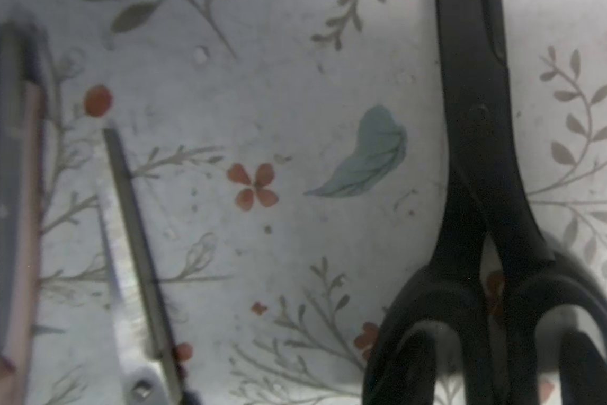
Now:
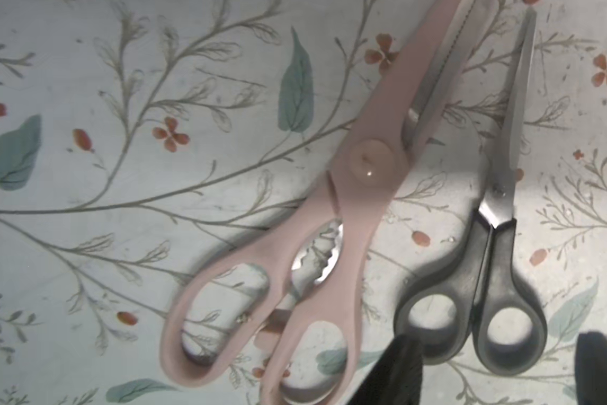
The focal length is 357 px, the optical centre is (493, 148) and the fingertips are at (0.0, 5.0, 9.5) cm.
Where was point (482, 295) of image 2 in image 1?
out of view
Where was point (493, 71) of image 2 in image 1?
[89, 220]
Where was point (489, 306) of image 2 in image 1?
out of view
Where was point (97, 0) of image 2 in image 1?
out of view
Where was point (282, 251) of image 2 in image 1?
out of view
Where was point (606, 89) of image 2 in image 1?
[263, 212]
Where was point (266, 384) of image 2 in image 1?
out of view
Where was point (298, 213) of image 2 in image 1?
out of view
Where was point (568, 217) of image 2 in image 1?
[279, 392]
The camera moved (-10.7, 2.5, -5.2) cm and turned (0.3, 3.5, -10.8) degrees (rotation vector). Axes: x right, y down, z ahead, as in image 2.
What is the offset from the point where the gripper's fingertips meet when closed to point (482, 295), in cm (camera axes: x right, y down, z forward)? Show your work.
In image 1: out of view, so can't triangulate
Depth by eye ≈ 14.7 cm
Right of the camera ≈ -0.5 cm
Down from the camera ≈ 5.7 cm
From the fingertips = (right, down, depth) − fingertips = (-0.5, 5.7, 14.7) − (0.0, 5.0, 9.5) = (-0.5, 0.7, 5.2) cm
Is that point where the fingertips would close? no
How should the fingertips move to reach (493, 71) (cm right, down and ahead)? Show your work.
In image 1: (89, 220)
Lens distortion: small
With the camera's turn undone = (89, 220) rotated by (-0.3, -3.5, 10.8) degrees = (28, 142)
Disparity in x = 28 − 493 = -465 px
Pixels from centre = 28 − 493 = -465 px
Depth = (focal length × move right − pixels from centre × move ahead) ÷ disparity = (357 × (-10.7) − (-465) × (-5.2)) ÷ (-465) = (-3819.9 − 2418) ÷ (-465) = -6237.9 ÷ (-465) = 13.4 cm
Right of the camera ≈ 0.0 cm
Down from the camera ≈ -2.7 cm
From the fingertips = (right, down, depth) − fingertips = (0.0, -2.7, 13.4) − (0.0, 5.0, 9.5) = (0.0, -7.7, 3.9) cm
Is that point where the fingertips would close? no
